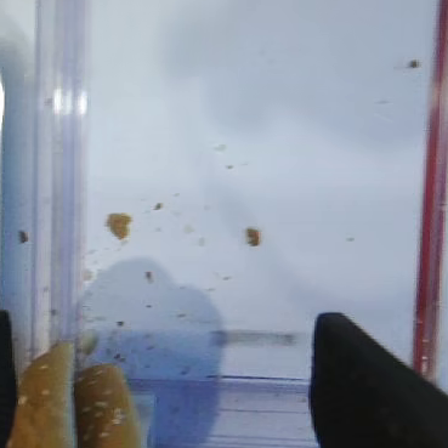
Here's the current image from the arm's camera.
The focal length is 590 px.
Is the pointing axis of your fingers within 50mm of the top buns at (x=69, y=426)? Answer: no
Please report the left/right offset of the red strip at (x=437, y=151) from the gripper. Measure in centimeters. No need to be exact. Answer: right by 12cm
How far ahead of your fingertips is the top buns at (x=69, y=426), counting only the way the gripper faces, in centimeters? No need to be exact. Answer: 6cm
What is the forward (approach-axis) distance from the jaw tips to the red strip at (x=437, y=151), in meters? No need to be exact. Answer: 0.15m
